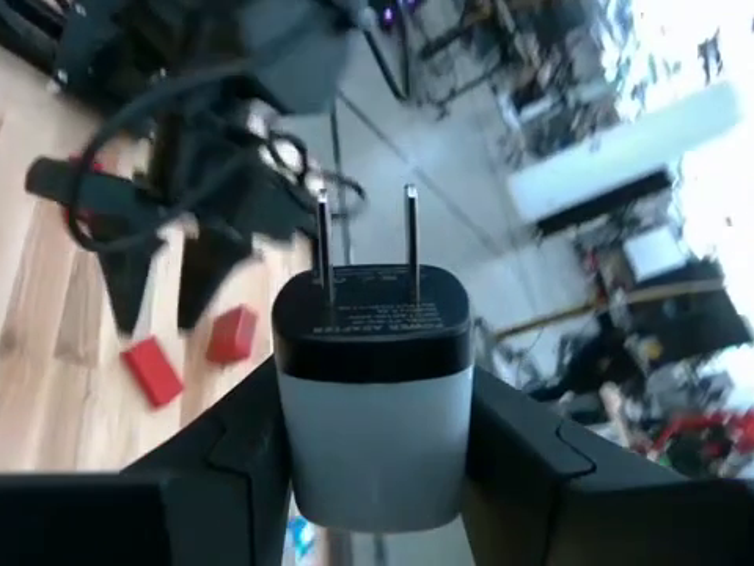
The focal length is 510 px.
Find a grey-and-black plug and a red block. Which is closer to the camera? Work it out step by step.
Grey-and-black plug: at (371, 321), depth ≈ 7.5 cm
Red block: at (154, 374), depth ≈ 47.8 cm
Compare the depths: 7.5 < 47.8
Answer: grey-and-black plug
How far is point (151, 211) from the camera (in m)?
0.285
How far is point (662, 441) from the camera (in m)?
2.813
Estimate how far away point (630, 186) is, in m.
4.515
